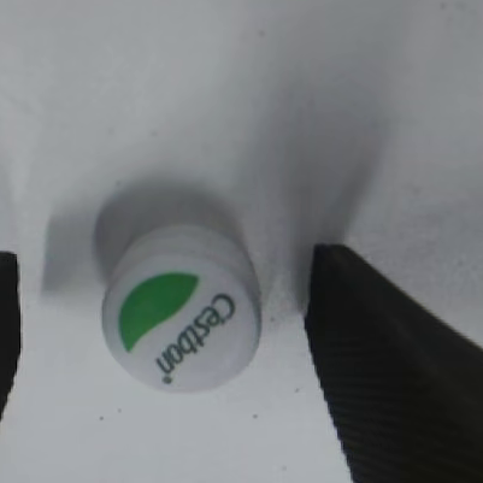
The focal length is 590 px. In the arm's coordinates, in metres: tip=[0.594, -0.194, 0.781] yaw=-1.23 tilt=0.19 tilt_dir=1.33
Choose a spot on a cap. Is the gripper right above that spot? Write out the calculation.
Cap: pixel (181, 325)
Spot straight below the gripper: (168, 296)
Gap right in the picture ≈ 0.004 m
Gap up in the picture ≈ 0.003 m
Picture right, in the arm's axes = (cos(yaw), sin(yaw)) = (cos(-1.23), sin(-1.23)) = (0.334, -0.942)
Picture up, in the arm's axes = (-sin(yaw), cos(yaw)) = (0.942, 0.334)
Move = gap right · picture right + gap up · picture up = 0.004 · (0.334, -0.942) + 0.003 · (0.942, 0.334) = (0.004, -0.003) m
Goal = tip + move = (0.594, -0.194) + (0.004, -0.003) = (0.598, -0.197) m
Length of the move = √(0.004² + (-0.003)²) = 0.005 m
Lined up (within 0.02 m)? 0.005 < 0.02, so yes
